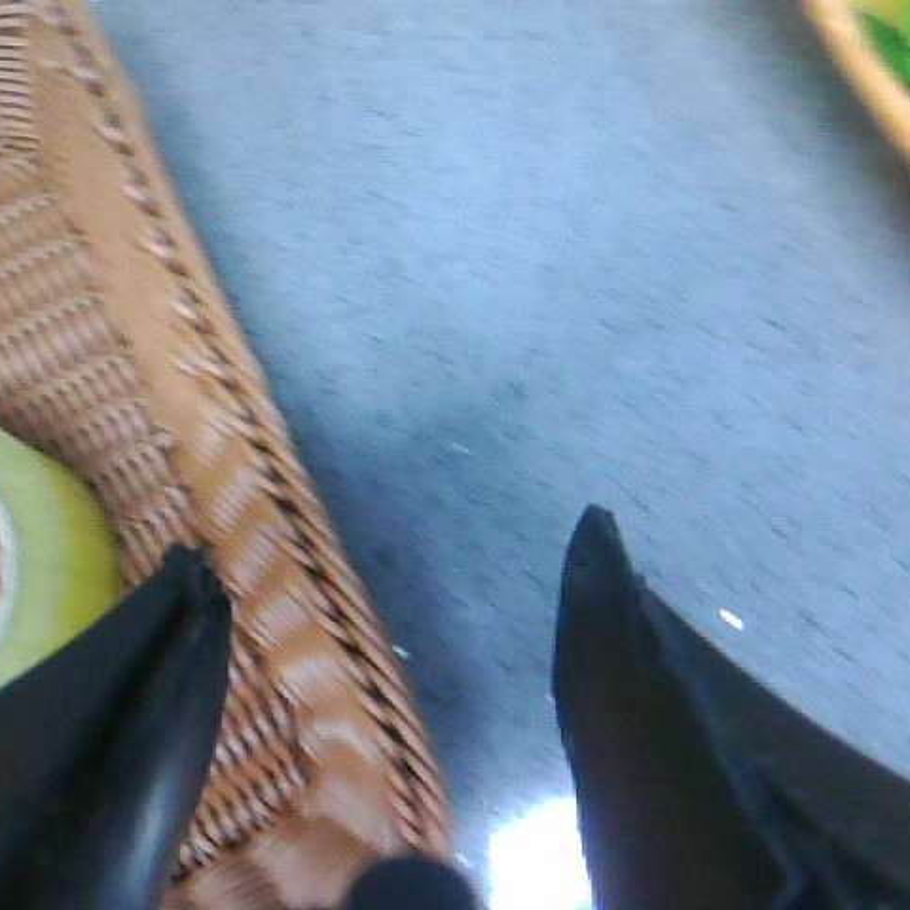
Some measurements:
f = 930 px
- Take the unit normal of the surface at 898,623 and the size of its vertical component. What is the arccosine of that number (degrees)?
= 0
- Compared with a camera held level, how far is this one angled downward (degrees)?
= 77
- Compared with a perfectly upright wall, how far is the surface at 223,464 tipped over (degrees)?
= 29
